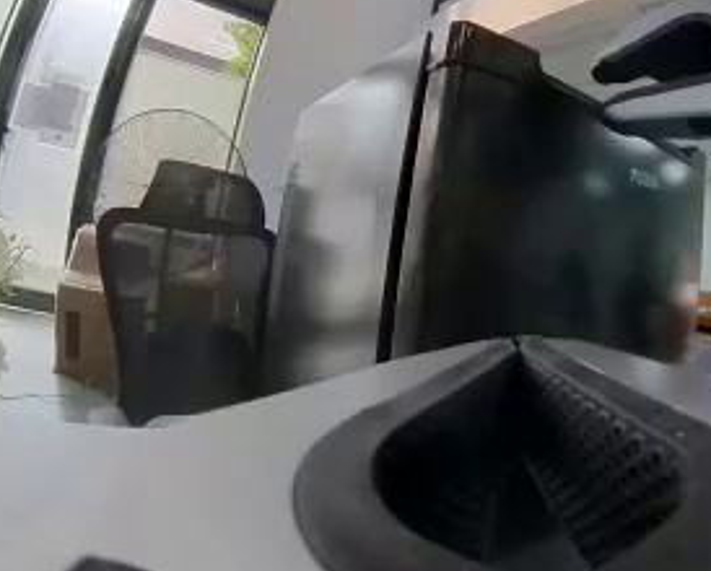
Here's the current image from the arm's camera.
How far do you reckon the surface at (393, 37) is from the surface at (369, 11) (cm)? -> They're about 31.0cm apart.
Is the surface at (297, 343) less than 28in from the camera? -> yes
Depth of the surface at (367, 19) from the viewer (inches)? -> Depth: 115.1in.
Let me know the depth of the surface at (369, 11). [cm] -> I'd say 290.6cm.
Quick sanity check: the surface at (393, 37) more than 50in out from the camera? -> yes
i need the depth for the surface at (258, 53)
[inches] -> It's roughly 112.6in from the lens.
